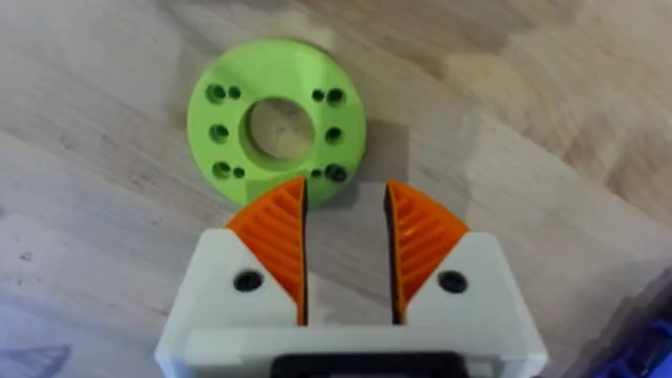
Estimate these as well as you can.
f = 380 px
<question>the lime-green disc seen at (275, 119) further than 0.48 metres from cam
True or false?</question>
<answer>False.</answer>
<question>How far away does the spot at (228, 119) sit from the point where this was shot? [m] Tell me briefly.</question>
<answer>0.182 metres from the camera.</answer>
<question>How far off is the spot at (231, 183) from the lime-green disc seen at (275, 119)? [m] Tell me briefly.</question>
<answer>The distance is about 0.040 metres.</answer>
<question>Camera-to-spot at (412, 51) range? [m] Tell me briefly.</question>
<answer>Approximately 0.193 metres.</answer>
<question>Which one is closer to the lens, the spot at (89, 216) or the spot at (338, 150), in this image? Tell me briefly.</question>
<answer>The spot at (338, 150), by the look of it.</answer>
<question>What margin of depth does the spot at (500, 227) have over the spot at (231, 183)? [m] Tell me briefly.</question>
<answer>Depth difference is 0.040 metres.</answer>
